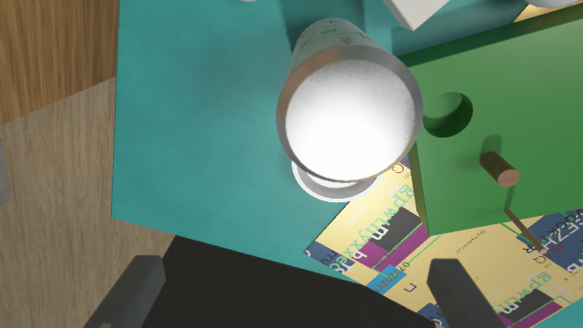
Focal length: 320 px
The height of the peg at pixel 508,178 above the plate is 25 millimetres.
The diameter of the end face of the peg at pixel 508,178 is 13 millimetres.
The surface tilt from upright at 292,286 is 0 deg.
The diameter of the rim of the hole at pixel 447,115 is 32 millimetres.
